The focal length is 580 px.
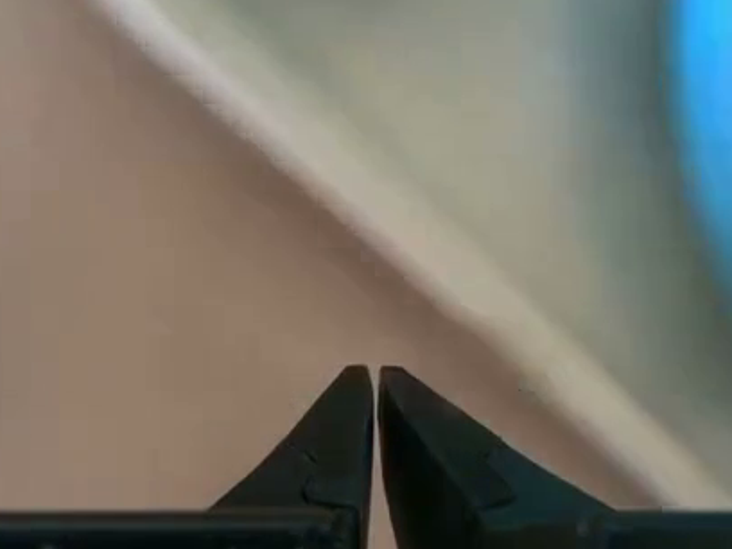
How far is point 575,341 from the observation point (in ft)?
0.643

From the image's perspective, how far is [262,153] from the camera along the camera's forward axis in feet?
0.481

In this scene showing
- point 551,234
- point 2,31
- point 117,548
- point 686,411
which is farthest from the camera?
point 686,411

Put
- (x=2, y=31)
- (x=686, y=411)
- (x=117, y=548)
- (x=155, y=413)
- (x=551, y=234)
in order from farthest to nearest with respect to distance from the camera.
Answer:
(x=686, y=411) > (x=551, y=234) > (x=155, y=413) > (x=2, y=31) > (x=117, y=548)

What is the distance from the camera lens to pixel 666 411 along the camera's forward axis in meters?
0.220

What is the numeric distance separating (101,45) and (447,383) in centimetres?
13.3

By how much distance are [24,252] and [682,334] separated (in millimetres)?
212

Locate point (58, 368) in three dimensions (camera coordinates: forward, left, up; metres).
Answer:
(0.138, 0.076, -0.023)

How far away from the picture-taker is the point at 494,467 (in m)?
0.068

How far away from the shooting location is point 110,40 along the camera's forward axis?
13.0 cm

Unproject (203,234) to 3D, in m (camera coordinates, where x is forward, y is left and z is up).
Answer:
(0.148, 0.042, 0.010)

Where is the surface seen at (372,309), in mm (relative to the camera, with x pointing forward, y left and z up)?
(168, -1, -10)

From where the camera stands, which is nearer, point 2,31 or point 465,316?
point 2,31

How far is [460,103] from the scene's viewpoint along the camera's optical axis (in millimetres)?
164

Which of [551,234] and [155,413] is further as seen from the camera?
[551,234]

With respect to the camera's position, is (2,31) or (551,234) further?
(551,234)

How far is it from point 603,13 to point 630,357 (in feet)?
0.367

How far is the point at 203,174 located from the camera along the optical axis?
144 mm

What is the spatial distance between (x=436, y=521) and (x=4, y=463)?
0.120m

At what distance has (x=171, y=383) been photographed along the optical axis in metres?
0.151

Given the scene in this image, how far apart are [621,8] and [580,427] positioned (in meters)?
0.135

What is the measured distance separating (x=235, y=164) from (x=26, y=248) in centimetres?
5.4

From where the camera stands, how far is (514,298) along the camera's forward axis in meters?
0.183
